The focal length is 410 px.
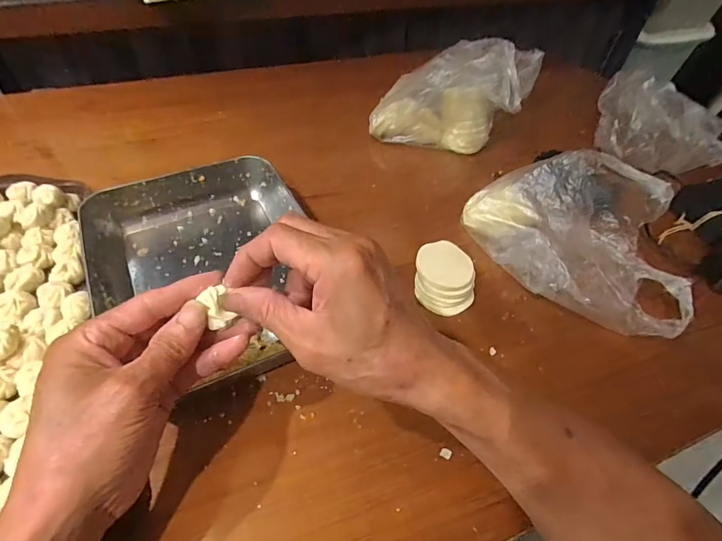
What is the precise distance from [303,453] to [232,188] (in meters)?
0.305

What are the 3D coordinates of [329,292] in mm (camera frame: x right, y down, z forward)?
(-17, 12, 219)

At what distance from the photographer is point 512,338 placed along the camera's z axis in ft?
1.282

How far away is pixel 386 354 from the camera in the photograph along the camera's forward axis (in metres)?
0.221

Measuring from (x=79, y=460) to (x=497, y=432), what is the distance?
0.697ft

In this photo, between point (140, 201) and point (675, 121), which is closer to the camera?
point (140, 201)

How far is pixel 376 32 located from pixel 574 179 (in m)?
0.684

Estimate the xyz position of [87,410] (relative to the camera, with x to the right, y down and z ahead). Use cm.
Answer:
(-13.5, 6.9, 20.5)

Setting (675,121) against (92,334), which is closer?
(92,334)

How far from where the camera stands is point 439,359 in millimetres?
233

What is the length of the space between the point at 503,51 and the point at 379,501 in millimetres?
524

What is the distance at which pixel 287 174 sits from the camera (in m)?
0.524

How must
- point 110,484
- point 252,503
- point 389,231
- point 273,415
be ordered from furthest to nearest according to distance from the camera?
1. point 389,231
2. point 273,415
3. point 252,503
4. point 110,484

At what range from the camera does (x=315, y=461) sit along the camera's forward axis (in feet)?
1.010

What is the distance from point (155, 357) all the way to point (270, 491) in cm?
13.4

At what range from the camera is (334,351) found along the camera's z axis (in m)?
0.220

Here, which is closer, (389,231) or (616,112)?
(389,231)

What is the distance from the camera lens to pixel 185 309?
25.0cm

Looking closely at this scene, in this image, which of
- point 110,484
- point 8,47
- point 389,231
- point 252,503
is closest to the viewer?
point 110,484

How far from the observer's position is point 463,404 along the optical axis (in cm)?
23.0

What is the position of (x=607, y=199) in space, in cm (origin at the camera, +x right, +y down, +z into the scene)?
(27.9, -8.0, 46.7)

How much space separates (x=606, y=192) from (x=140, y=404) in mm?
494

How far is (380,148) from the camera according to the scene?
59.1 cm
